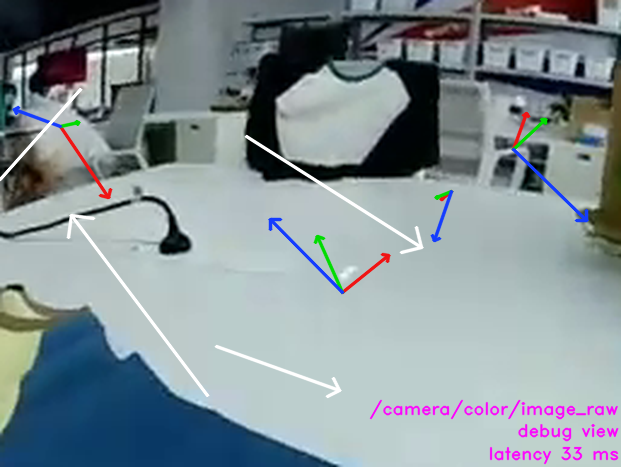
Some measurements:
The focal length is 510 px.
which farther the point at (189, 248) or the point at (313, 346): The point at (189, 248).
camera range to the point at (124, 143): 2.6 m.
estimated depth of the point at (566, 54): 4.2 m.
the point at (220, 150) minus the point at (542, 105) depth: 0.6 m.
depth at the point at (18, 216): 0.8 m.
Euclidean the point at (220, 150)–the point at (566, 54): 3.2 m.
